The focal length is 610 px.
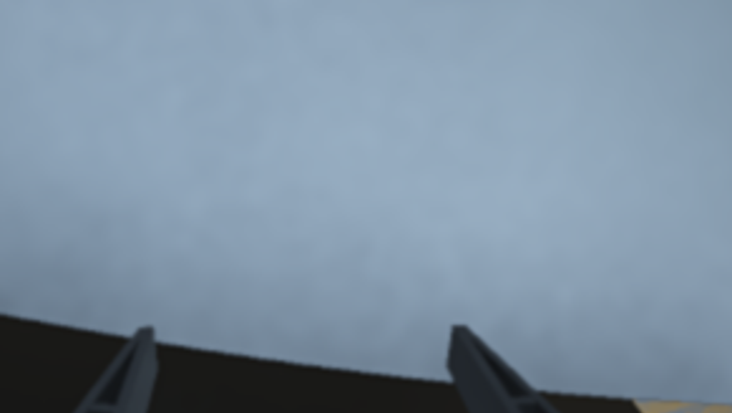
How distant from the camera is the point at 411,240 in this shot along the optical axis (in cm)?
31.0

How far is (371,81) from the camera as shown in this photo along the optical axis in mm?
290

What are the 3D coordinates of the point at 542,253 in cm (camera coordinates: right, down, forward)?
(9.4, 2.3, 31.5)

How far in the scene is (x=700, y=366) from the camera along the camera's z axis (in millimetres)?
339

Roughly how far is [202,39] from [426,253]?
0.15 m

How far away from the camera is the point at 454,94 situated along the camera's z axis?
29.4 cm

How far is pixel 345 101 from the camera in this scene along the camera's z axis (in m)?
0.29

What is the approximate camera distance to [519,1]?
285 mm

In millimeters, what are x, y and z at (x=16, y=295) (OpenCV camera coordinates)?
(-197, 49, 304)

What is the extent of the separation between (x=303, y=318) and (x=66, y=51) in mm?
186

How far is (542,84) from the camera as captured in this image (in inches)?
11.61

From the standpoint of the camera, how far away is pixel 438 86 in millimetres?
293

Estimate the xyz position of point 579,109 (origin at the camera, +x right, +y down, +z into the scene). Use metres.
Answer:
(0.110, -0.050, 0.299)

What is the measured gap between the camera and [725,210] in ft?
1.04
